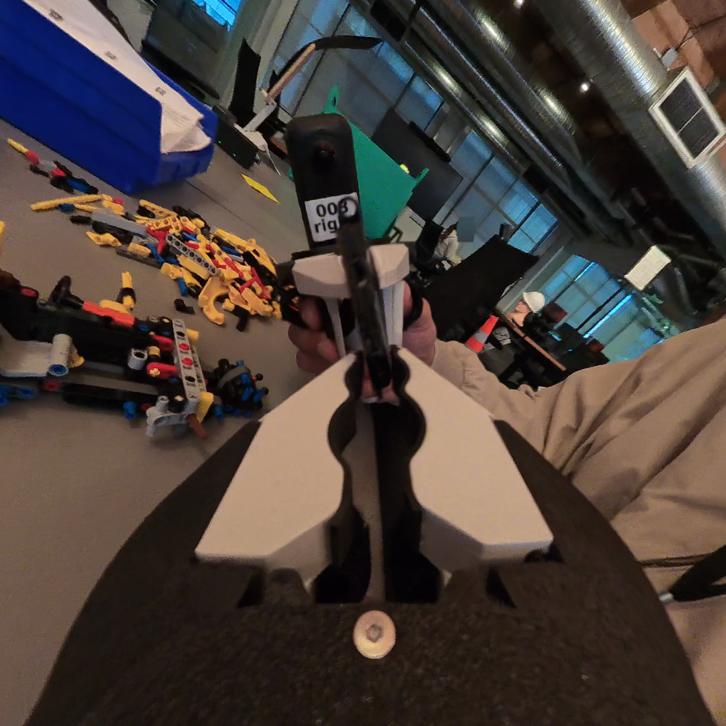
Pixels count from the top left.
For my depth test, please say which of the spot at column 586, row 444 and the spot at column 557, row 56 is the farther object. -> spot at column 557, row 56
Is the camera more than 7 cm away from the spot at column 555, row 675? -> no
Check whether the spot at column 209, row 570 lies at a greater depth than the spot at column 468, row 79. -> no
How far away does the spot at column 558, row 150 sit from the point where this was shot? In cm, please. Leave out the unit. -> 473.1
